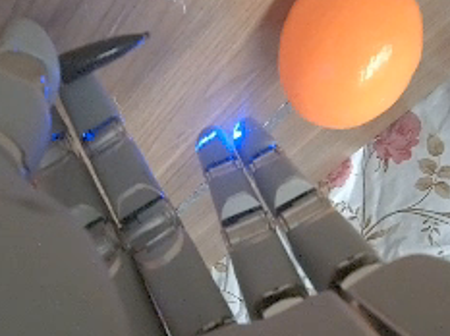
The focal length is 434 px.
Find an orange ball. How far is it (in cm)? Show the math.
Pixel: (350, 45)
Endpoints: (279, 47), (422, 47)
Span in pixels = 422 - 279 = 143 px
Actual span ≈ 7.0 cm
Depth = focal length × actual span / span in pixels = 434 × 7.0 / 143 = 21.2 cm
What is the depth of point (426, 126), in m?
0.527
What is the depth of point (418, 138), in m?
0.531
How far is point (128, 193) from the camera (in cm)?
12.5
